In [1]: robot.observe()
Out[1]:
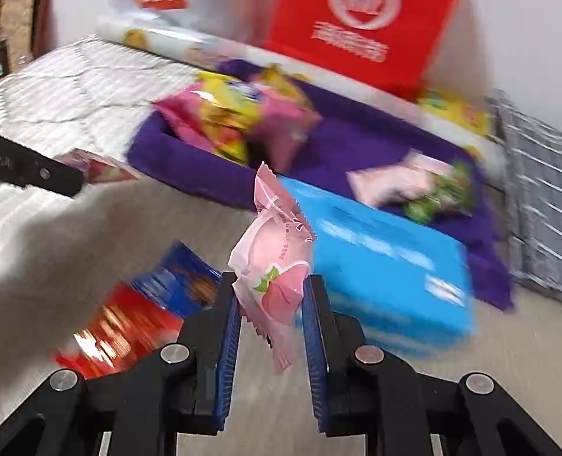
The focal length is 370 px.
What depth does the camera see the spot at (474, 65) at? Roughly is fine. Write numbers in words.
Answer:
Fifty-one centimetres.
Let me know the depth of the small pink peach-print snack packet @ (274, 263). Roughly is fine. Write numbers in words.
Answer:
Twelve centimetres.
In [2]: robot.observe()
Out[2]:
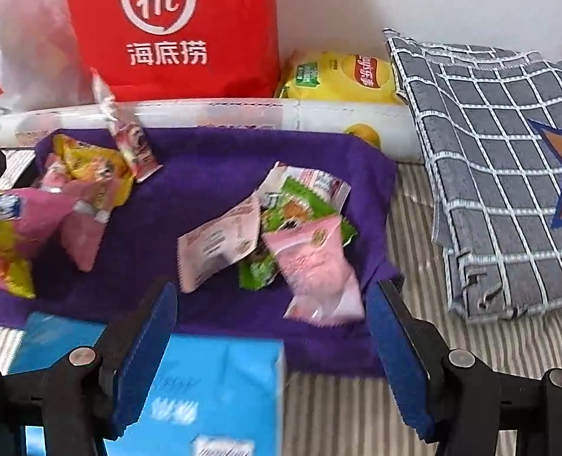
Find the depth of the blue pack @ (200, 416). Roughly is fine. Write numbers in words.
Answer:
Fifteen centimetres.
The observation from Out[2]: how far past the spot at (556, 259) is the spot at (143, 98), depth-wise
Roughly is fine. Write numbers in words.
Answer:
Fifteen centimetres.
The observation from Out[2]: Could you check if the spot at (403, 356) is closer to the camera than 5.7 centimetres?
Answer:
No.
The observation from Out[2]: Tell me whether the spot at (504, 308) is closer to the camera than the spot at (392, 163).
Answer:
Yes.
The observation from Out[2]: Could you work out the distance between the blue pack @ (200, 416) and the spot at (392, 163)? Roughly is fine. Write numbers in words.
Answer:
Twenty-seven centimetres.
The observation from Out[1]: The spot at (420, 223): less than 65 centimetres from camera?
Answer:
Yes.
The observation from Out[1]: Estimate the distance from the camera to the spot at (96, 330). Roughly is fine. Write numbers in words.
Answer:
Nineteen centimetres.
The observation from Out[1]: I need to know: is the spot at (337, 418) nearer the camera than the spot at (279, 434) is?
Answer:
Yes.
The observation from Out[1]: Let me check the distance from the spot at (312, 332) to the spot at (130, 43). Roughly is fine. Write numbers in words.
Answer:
Fifty-two centimetres.
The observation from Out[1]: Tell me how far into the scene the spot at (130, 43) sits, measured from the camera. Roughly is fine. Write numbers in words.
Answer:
Forty-six centimetres.
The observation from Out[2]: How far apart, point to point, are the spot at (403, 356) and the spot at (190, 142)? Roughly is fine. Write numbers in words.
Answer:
Thirty centimetres.
